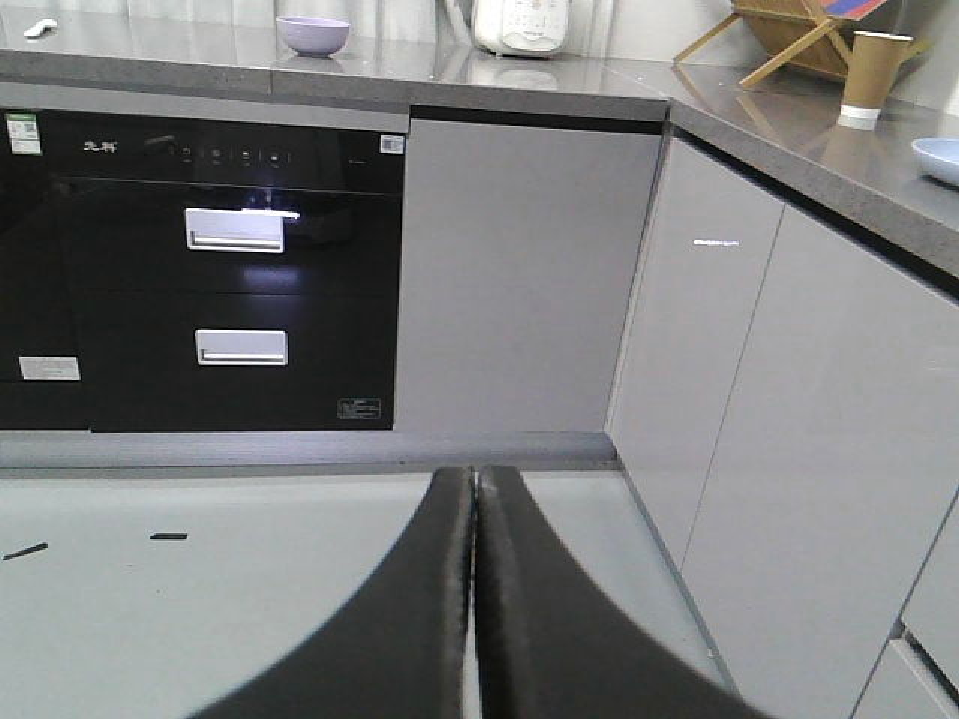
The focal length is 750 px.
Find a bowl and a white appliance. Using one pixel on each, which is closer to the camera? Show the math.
Bowl: at (310, 36), depth ≈ 132.7 cm
White appliance: at (528, 29), depth ≈ 157.2 cm
Compare the depths: 132.7 < 157.2
Closer: bowl
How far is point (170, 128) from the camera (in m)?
1.24
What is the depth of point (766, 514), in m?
1.00
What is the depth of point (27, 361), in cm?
139.7
